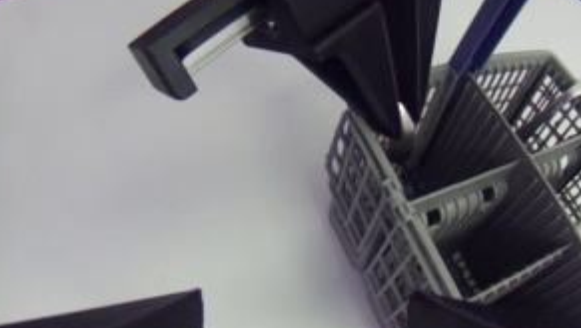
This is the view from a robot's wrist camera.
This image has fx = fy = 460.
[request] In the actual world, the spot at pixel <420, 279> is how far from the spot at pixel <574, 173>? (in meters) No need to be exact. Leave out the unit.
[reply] 0.13
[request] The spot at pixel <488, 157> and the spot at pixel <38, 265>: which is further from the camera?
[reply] spot at pixel <38, 265>
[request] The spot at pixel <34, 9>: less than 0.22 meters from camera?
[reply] no
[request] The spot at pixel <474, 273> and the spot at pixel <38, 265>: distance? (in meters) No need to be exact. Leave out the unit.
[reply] 0.29
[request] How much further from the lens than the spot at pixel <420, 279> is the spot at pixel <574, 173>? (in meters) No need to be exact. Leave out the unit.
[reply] 0.04
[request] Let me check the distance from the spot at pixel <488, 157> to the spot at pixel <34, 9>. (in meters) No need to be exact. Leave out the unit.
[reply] 0.47
